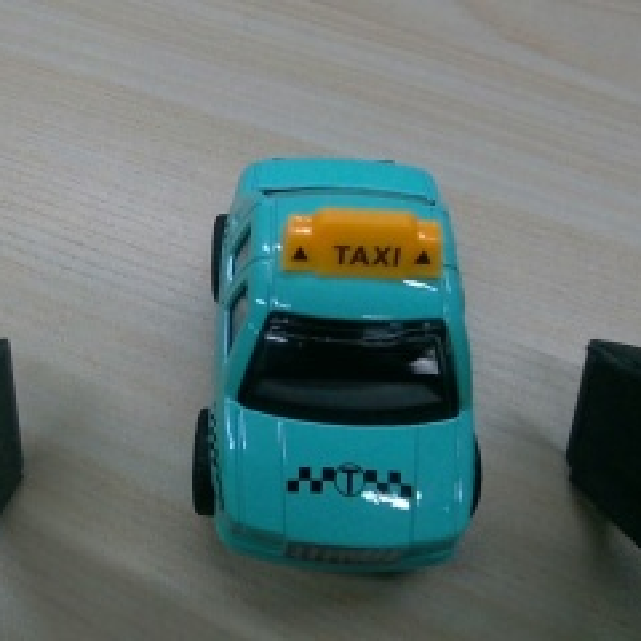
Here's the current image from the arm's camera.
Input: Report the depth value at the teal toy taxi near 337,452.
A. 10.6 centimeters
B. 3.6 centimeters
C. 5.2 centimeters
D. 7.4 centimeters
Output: D
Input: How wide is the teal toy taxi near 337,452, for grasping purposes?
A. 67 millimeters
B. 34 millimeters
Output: B
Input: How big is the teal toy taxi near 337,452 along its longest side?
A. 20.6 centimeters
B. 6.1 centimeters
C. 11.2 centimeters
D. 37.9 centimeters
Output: B
